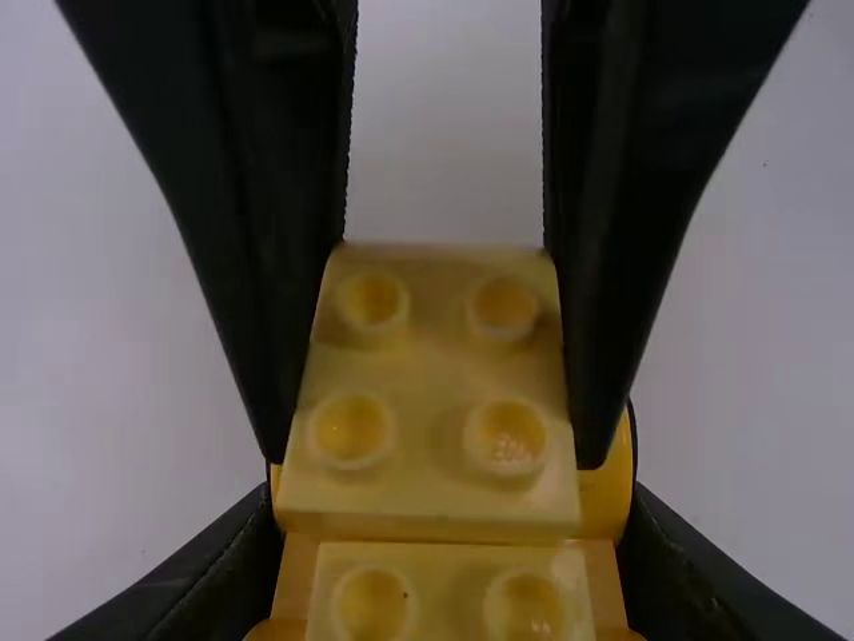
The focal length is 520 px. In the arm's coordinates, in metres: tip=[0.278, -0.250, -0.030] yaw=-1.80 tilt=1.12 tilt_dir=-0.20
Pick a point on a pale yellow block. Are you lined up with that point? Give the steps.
Pale yellow block: pixel (378, 590)
Where the gripper would land if lowered vertically: (441, 514)
Error right in the picture ≈ -0.005 m
Error up in the picture ≈ -0.020 m
Picture right, in the arm's axes = (cos(yaw), sin(yaw)) = (cos(-1.80), sin(-1.80)) = (-0.227, -0.974)
Picture up, in the arm's axes = (-sin(yaw), cos(yaw)) = (0.974, -0.227)
Move = error right × picture right + error up × picture up = -0.005 × (-0.227, -0.974) + (-0.020) × (0.974, -0.227) = (-0.018, 0.009) m
Goal = tip + move = (0.278, -0.250) + (-0.018, 0.009) = (0.260, -0.241) m
Length of the move = √((-0.018)² + 0.009²) = 0.02012 m
Lined up (within 0.02 m)? 0.02012 ≥ 0.02, so no
